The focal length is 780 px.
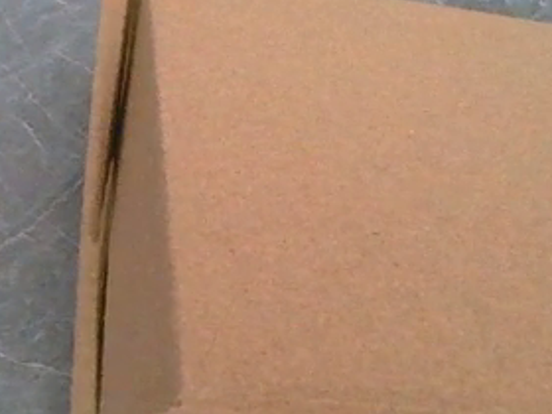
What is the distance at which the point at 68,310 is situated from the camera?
7.16 inches

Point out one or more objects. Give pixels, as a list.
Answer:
- box (420, 229)

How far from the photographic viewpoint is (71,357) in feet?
0.583

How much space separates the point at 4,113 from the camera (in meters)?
0.197

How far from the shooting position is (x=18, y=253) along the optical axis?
0.601 feet
